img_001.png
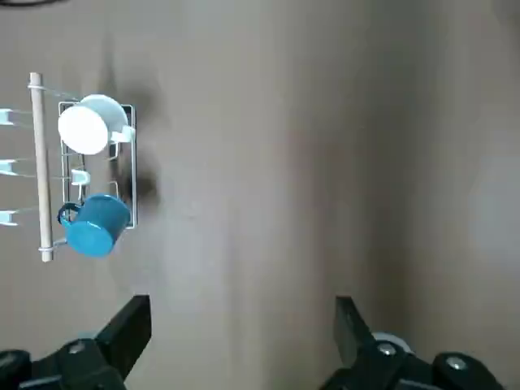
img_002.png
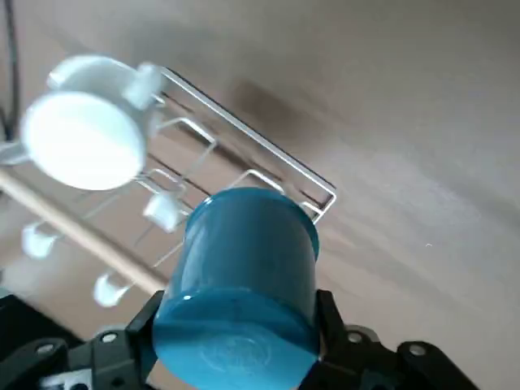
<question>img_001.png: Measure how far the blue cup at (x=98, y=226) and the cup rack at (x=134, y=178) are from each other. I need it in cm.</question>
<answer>about 16.8 centimetres</answer>
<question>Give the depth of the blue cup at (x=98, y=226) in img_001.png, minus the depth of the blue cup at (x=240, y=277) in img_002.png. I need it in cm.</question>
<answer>32.7 centimetres</answer>
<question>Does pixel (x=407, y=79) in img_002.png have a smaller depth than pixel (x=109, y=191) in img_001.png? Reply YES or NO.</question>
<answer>YES</answer>
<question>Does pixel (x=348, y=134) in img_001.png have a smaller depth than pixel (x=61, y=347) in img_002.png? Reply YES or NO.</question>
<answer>NO</answer>
